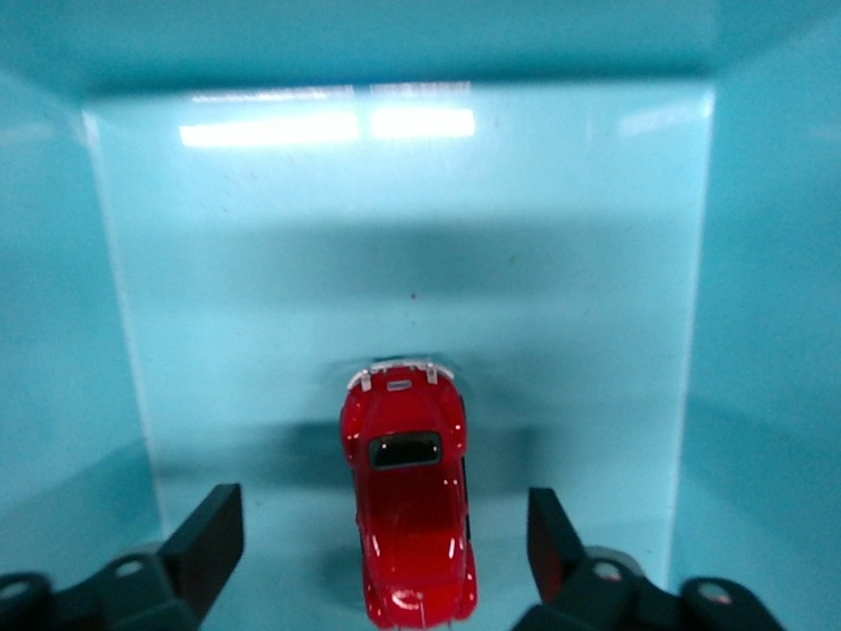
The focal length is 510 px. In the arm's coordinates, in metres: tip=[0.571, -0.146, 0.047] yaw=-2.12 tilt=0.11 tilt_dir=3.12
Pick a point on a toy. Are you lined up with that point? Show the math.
Toy: at (384, 515)
Going straight down, the gripper lands at: (390, 495)
Error right in the image: about -0.003 m
Error up in the image: about -0.007 m
Image right, in the arm's axes = (cos(yaw), sin(yaw)) = (cos(-2.12), sin(-2.12)) = (-0.522, -0.853)
Image up, in the arm's axes = (-sin(yaw), cos(yaw)) = (0.853, -0.522)
Move = error right * image right + error up * image up = -0.003 * (-0.522, -0.853) + (-0.007) * (0.853, -0.522) = (-0.004, 0.006) m
Goal = tip + move = (0.571, -0.146) + (-0.004, 0.006) = (0.567, -0.140) m
Length of the move = sqrt((-0.004)^2 + 0.006^2) = 0.007 m
Lined up (within 0.02 m)? 0.007 < 0.02, so yes
